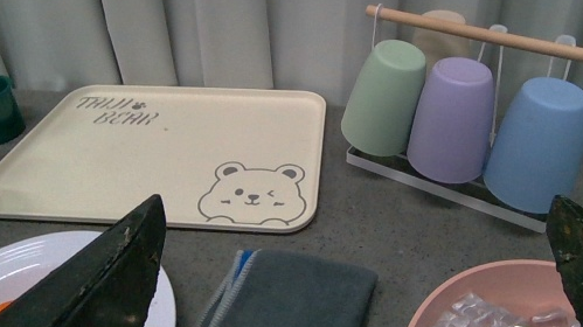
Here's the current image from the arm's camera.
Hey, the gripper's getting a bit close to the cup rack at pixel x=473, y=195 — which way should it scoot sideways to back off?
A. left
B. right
A
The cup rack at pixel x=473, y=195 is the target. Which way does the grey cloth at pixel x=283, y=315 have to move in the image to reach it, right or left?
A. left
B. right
B
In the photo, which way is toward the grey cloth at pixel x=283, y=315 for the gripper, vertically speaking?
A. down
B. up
A
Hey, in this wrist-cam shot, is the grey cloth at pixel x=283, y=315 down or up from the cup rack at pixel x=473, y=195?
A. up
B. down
B
